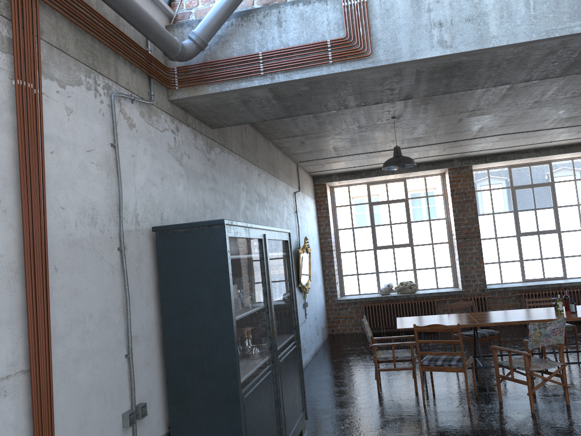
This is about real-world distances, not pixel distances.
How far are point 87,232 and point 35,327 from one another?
28.5 inches

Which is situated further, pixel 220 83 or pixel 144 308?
pixel 220 83

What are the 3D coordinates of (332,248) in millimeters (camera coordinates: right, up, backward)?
(1039, -746, -12372)

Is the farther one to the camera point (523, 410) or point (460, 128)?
point (460, 128)

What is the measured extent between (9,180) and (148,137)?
1.59 metres

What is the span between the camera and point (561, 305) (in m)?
6.74

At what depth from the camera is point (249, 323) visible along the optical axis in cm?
408

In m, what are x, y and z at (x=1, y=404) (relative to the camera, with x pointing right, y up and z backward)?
(-1.28, -0.83, -2.24)

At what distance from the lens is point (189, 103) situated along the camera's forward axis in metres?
4.49

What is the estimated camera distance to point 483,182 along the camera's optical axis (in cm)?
1249

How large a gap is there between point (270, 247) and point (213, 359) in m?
1.65

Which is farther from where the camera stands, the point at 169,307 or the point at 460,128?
the point at 460,128

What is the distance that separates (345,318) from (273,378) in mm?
7822

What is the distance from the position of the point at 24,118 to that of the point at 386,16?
2.81 metres

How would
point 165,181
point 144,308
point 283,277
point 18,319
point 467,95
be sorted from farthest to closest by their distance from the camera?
point 467,95, point 283,277, point 165,181, point 144,308, point 18,319

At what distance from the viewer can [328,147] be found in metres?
9.24

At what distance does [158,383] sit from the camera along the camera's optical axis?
3.66m

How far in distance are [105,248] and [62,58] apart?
1.16 metres

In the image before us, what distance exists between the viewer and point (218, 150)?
555cm

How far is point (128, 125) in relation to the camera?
3634mm

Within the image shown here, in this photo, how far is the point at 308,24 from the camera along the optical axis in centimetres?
415

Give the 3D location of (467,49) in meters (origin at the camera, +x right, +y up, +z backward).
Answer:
(1.36, 1.30, -3.88)

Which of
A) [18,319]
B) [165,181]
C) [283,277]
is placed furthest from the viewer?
[283,277]
